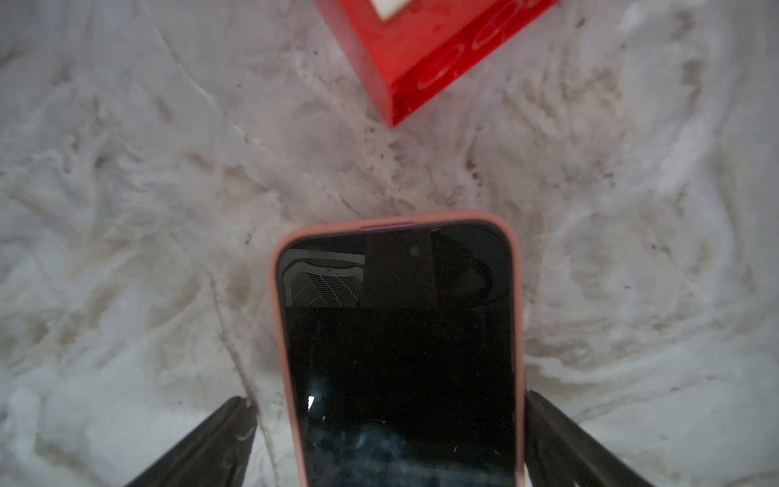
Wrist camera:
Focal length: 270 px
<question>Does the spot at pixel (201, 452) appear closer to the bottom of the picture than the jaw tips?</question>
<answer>Yes</answer>
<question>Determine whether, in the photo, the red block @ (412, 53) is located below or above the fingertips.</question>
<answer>Above</answer>
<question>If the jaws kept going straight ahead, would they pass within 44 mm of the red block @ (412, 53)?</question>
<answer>No</answer>
